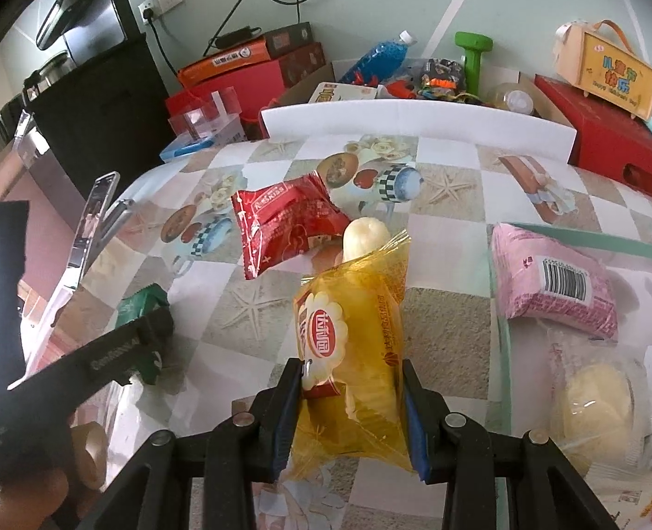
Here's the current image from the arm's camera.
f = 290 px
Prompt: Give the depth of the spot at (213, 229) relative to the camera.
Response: about 254 millimetres

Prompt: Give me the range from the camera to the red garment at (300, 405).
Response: red garment not visible

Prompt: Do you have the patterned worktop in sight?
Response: yes

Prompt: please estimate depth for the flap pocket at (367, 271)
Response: not in the image

